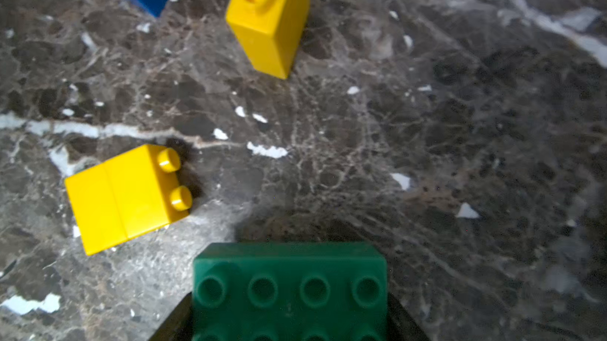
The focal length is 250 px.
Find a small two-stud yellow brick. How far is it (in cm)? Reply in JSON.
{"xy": [128, 197], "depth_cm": 10.0}
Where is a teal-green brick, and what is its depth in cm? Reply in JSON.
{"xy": [291, 303], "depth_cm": 7.8}
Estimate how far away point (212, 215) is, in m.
0.113
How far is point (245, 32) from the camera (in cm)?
7.8
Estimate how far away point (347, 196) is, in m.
0.107
